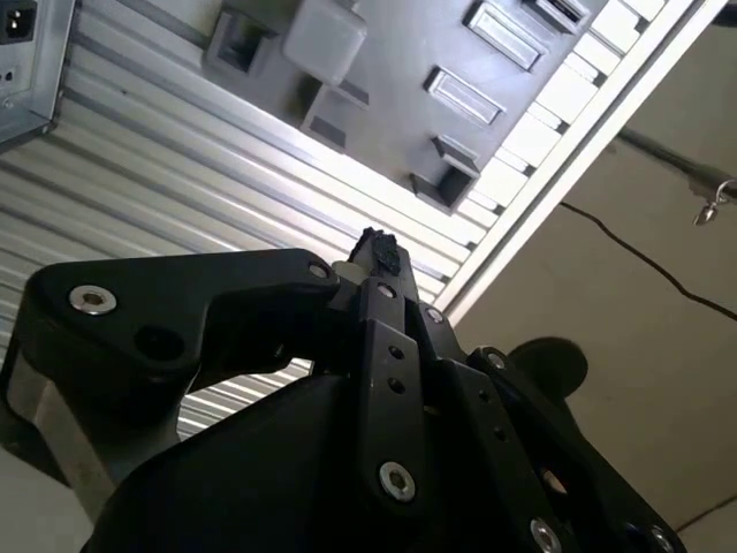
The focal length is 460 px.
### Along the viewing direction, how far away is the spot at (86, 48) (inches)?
12.1 inches.

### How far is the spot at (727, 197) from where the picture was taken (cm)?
I'd estimate 45.5 centimeters.

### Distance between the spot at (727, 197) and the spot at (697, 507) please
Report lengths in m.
~2.348 meters

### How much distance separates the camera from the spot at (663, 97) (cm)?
About 107.1 centimeters from the camera.

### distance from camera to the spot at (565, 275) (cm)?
136.4 centimeters.

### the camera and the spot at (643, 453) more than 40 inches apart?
yes

